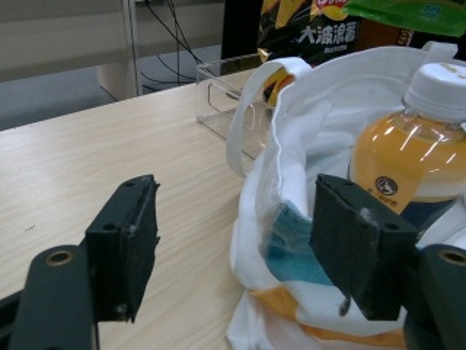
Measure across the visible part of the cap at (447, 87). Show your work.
True size ~ 2.8 cm
Endpoints: (434, 117), (457, 66)
Apparent size = sqrt((457 - 434)**2 + (117 - 66)**2) = 56 px
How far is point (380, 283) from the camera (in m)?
0.07
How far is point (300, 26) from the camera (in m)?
0.39
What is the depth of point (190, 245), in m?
0.28
